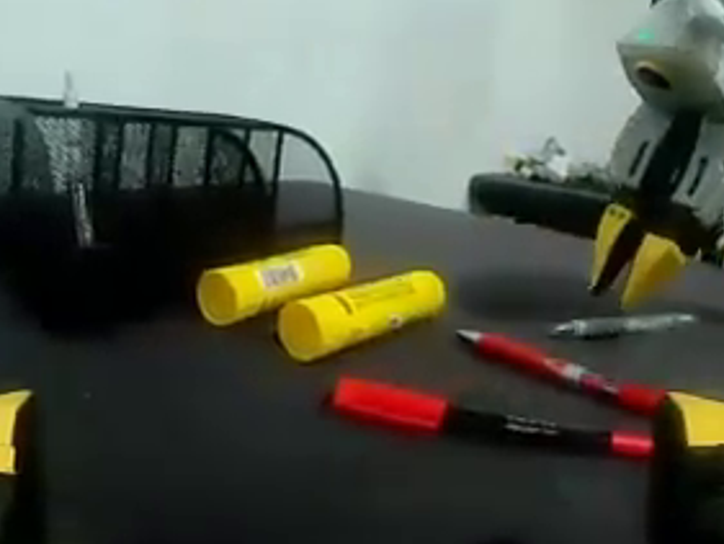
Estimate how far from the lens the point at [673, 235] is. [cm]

It's about 28.4cm away.

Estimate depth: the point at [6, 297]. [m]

It's roughly 0.242m from the lens.

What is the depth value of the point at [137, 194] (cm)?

I'd say 32.7cm.

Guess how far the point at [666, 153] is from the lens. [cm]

Its depth is about 30.6cm.

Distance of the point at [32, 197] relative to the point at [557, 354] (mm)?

Estimated: 295mm.

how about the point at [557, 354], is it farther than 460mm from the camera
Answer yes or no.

no

